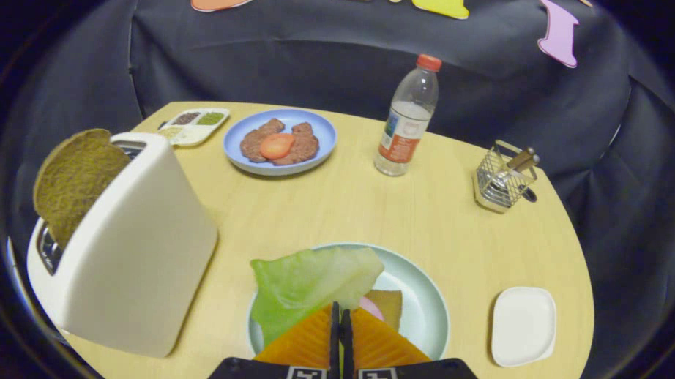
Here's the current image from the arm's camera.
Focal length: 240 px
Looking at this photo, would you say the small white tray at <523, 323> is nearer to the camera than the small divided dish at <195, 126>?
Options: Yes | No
Yes
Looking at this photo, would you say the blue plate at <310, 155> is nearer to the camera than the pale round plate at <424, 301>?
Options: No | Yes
No
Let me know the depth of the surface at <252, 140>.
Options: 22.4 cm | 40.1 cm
40.1 cm
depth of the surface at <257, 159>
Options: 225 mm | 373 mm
373 mm
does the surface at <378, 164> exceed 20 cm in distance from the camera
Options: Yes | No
Yes
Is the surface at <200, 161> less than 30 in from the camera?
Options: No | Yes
Yes
